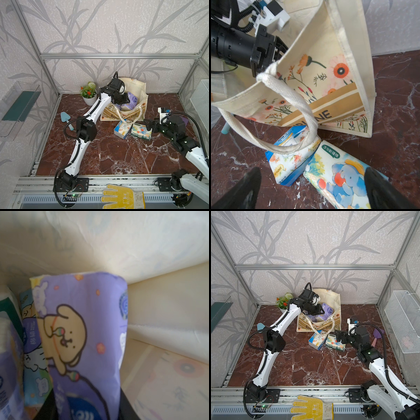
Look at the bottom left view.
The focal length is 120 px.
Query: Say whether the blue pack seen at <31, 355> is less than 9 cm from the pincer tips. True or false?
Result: True
